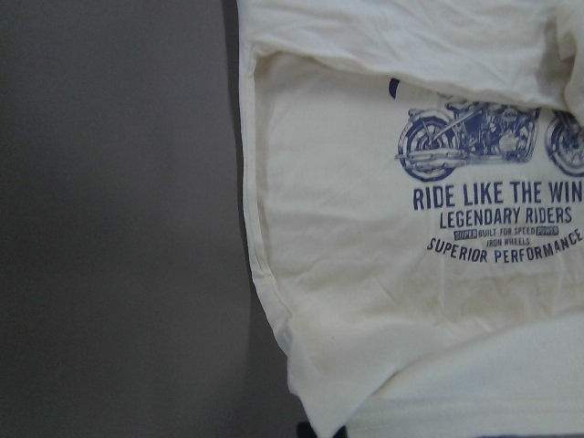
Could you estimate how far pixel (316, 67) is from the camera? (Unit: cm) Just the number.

31.6

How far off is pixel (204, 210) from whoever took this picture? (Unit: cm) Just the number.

31.2

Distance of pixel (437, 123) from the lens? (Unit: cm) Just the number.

32.7

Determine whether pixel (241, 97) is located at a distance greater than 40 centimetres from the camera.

No.

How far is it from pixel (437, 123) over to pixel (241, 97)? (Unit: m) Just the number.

0.151

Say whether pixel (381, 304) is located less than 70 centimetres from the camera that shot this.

Yes.

